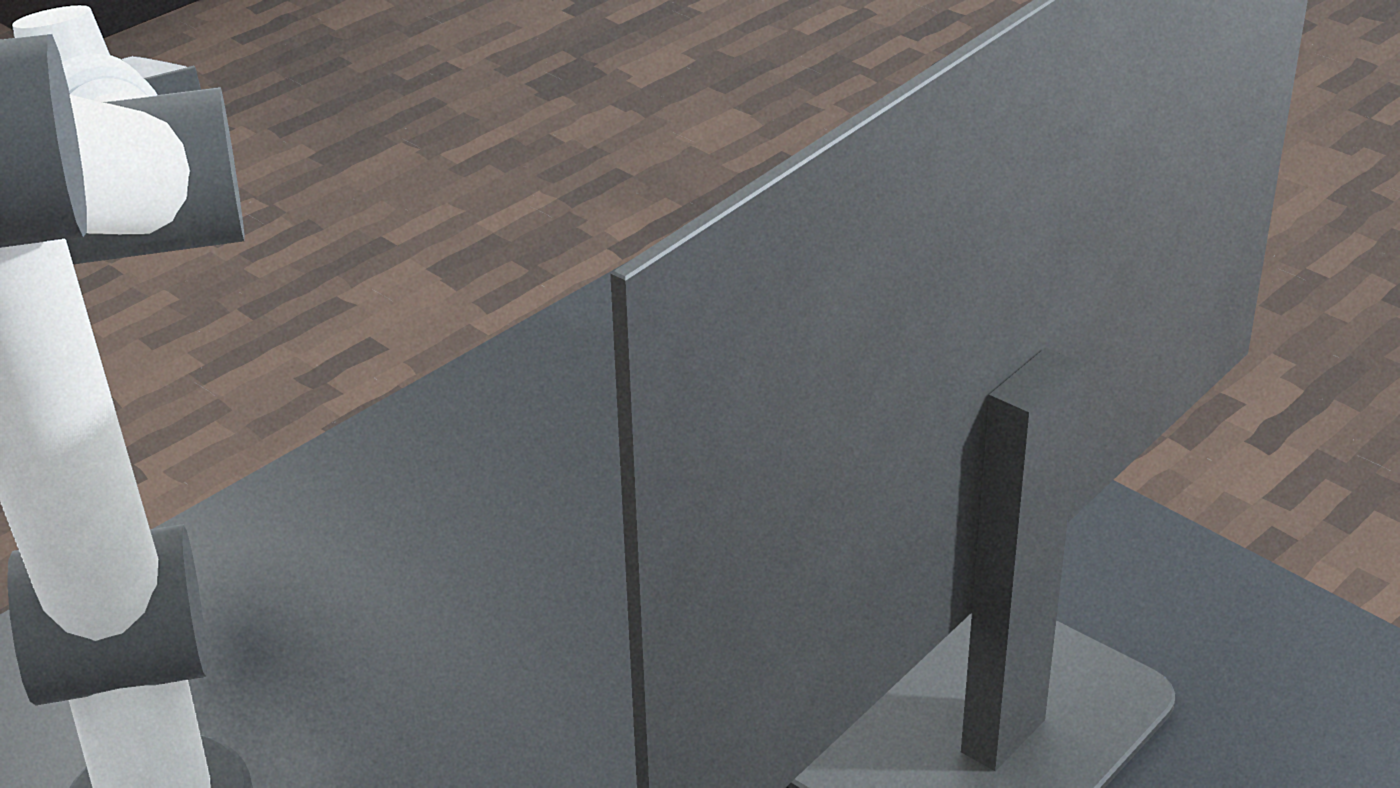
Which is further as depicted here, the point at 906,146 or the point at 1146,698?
the point at 1146,698

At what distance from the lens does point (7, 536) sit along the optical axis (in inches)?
95.03

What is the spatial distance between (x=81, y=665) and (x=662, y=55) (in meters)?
2.342

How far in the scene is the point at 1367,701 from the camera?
1318mm

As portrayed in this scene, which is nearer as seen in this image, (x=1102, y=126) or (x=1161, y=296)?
(x=1102, y=126)

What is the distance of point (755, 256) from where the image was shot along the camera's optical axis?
2.909 ft

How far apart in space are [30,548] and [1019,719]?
0.579m

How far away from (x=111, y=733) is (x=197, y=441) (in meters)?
1.435

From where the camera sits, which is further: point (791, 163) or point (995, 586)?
point (995, 586)

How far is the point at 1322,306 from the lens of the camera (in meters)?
2.738

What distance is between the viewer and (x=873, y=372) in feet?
3.306

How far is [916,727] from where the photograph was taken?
1.293m

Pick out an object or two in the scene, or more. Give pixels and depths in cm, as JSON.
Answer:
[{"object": "monitor", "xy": [937, 401], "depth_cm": 107.3}]

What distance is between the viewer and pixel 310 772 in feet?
4.218

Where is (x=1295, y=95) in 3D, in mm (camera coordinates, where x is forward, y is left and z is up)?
(3190, -902, 452)

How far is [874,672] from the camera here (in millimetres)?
1139

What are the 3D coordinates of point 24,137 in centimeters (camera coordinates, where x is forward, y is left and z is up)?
(81.7, 26.2, 9.9)

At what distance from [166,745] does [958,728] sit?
18.54 inches
